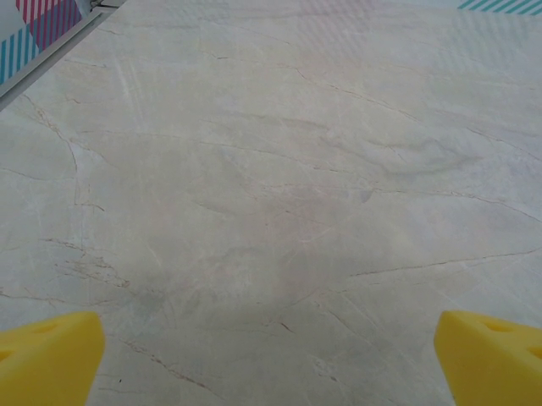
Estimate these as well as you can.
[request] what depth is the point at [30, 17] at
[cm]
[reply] 34.5
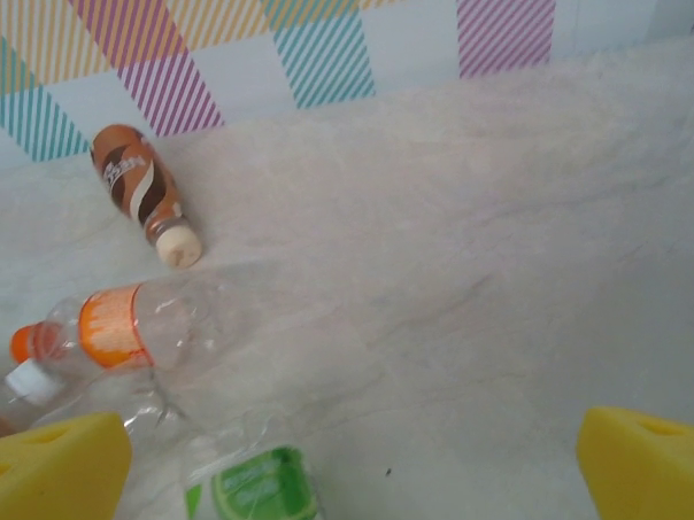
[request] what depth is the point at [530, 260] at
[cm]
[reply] 30.1
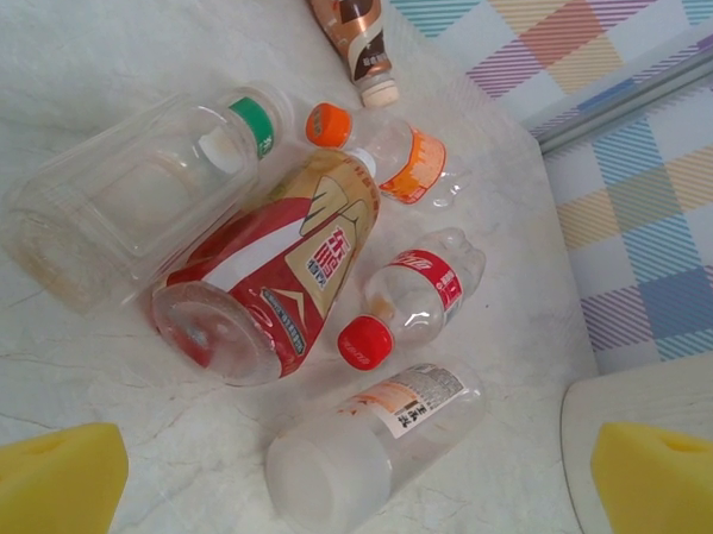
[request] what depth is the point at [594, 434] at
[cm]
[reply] 49.1
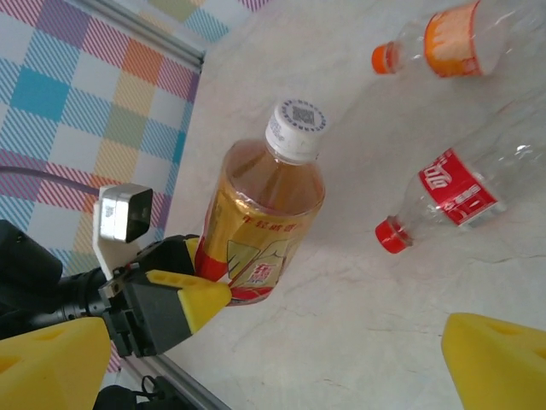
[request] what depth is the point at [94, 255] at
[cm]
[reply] 74.3
